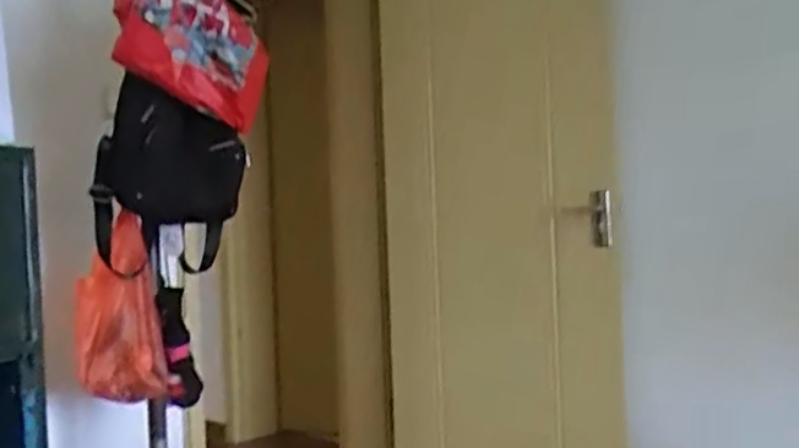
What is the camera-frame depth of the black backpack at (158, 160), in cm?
142.4
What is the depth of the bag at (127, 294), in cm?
146.6
